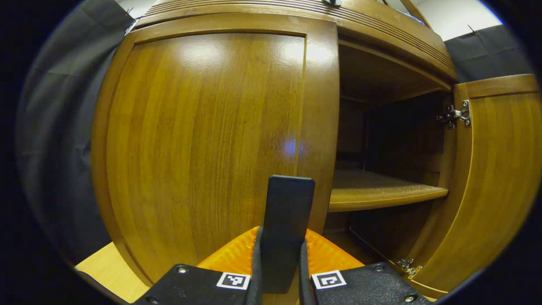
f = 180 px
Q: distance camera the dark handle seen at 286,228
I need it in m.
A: 0.121 metres
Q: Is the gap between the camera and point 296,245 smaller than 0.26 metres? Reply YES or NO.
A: YES
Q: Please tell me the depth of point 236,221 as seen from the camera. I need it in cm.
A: 16.0 centimetres
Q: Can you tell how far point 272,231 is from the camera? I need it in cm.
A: 12.2 centimetres
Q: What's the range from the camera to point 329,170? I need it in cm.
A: 15.7 centimetres
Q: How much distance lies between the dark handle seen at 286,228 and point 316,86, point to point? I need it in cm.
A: 14.2 centimetres
